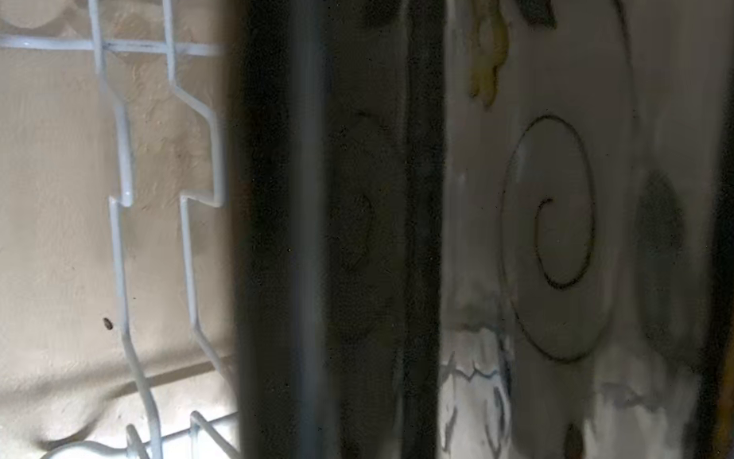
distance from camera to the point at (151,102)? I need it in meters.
0.224 meters
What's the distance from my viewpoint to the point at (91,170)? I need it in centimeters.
21.7 centimeters
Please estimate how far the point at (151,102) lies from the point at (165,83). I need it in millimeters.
9 millimeters
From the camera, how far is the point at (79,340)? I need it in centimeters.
22.5 centimeters
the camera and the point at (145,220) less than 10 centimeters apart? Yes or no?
no
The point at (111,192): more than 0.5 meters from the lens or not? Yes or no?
no
